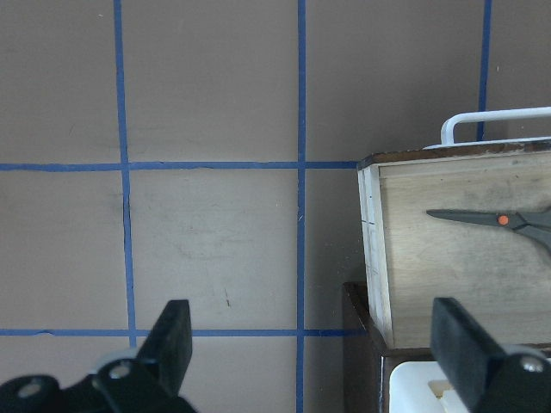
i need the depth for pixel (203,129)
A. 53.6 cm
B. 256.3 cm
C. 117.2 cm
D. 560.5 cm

A. 53.6 cm

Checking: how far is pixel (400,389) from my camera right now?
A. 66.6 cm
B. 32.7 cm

B. 32.7 cm

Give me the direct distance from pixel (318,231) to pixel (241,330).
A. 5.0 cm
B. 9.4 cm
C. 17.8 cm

C. 17.8 cm

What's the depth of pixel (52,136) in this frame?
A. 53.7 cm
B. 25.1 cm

A. 53.7 cm

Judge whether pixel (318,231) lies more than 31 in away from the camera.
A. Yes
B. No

B. No

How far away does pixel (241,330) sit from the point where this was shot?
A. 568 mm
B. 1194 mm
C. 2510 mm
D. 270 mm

A. 568 mm

